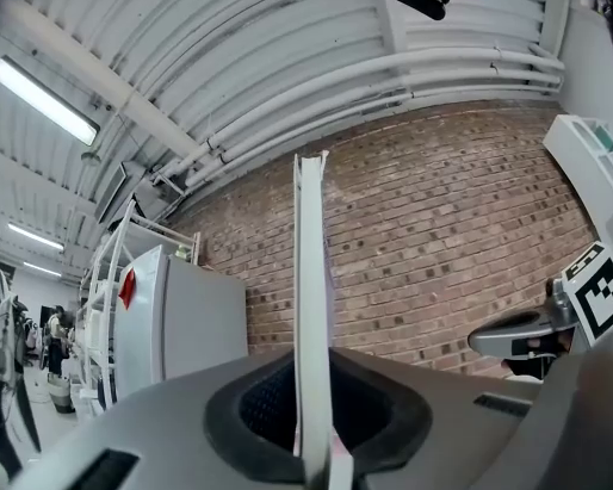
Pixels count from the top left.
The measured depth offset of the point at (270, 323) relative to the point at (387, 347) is 260 mm.
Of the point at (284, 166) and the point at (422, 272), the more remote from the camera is the point at (284, 166).
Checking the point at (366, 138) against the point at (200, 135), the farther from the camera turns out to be the point at (200, 135).
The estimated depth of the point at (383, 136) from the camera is 1115 mm.
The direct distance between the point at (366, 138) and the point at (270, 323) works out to 1385 mm.
